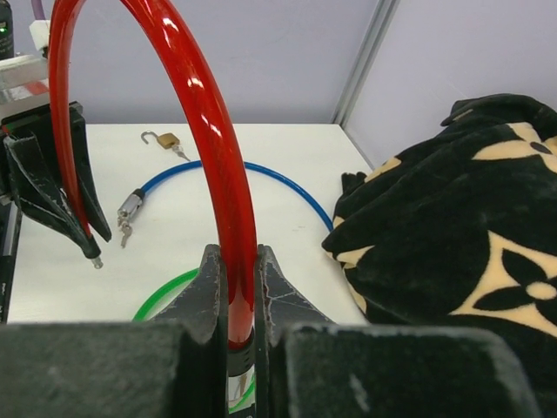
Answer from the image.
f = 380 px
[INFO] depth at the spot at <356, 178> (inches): 30.9
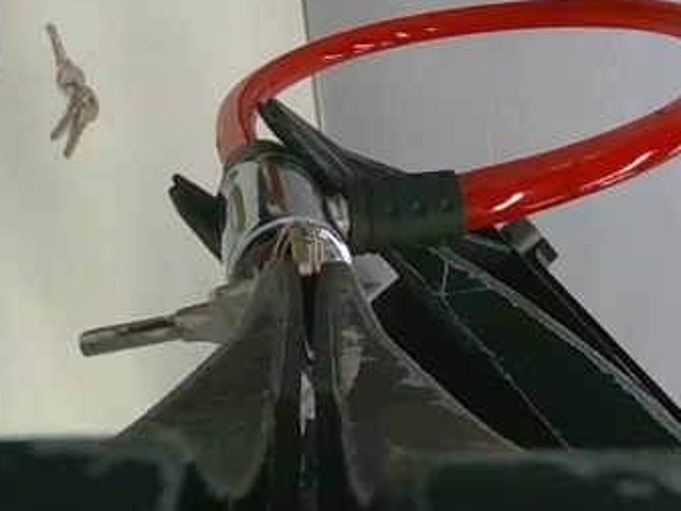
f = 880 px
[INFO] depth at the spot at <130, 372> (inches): 22.5
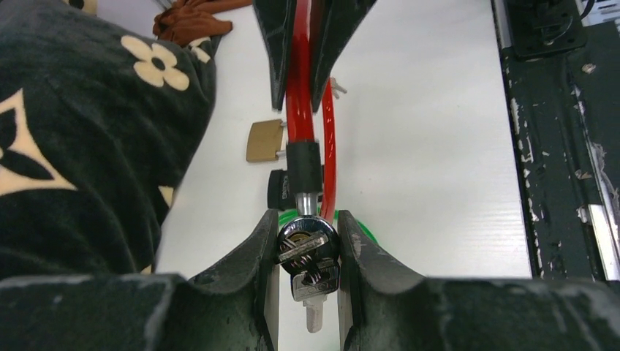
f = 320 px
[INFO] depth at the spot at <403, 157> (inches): 15.6
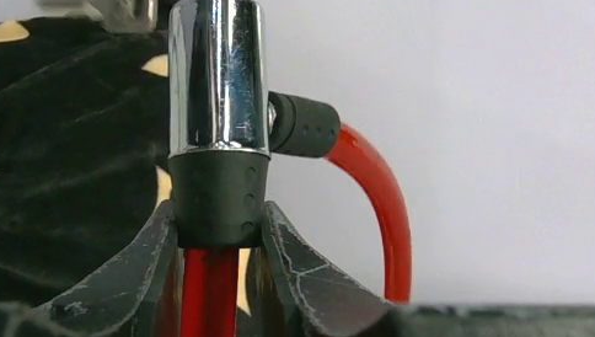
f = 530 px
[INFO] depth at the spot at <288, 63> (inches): 26.3
